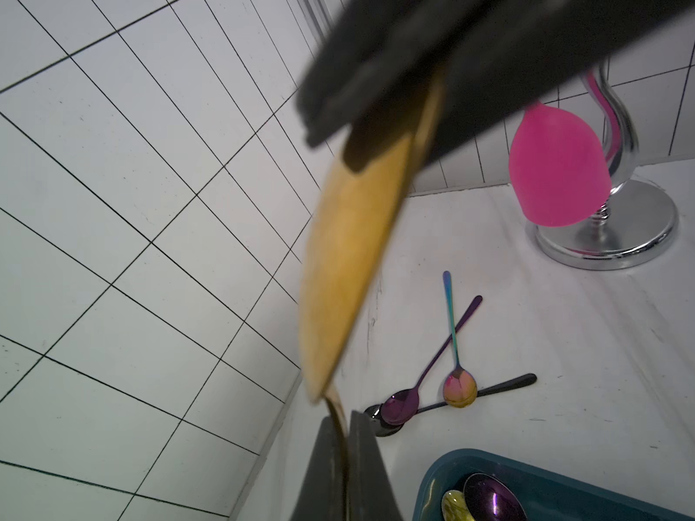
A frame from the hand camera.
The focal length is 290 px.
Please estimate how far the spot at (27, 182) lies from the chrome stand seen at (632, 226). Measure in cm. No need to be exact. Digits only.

64

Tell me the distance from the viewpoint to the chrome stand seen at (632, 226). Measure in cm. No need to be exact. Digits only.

36

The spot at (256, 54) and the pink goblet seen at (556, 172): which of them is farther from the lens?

spot at (256, 54)

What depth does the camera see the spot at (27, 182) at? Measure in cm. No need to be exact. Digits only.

26

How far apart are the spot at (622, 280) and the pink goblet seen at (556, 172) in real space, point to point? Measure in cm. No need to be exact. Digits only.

20

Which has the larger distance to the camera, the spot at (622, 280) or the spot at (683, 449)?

spot at (622, 280)

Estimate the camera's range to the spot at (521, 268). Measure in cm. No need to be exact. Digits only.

42

